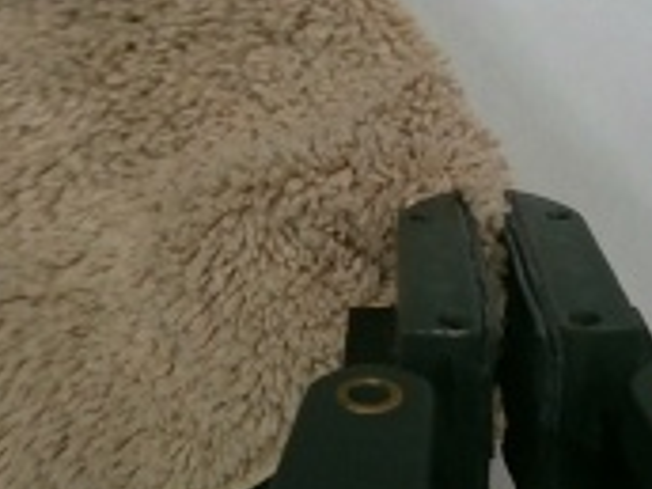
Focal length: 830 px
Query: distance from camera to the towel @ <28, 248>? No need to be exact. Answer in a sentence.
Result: It's 14 cm away.
